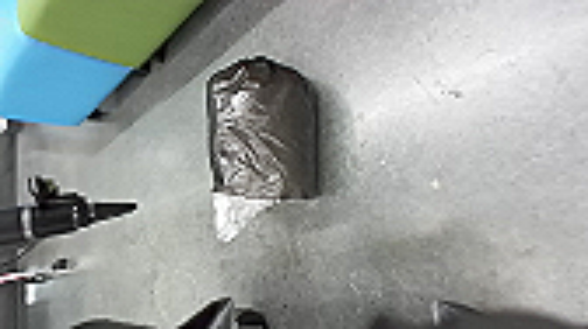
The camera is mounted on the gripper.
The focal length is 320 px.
- Do you know how wide the dark trash bag at 260,92 is?
- About 22.9 centimeters
- Estimate depth: the dark trash bag at 260,92.
- About 65.0 centimeters
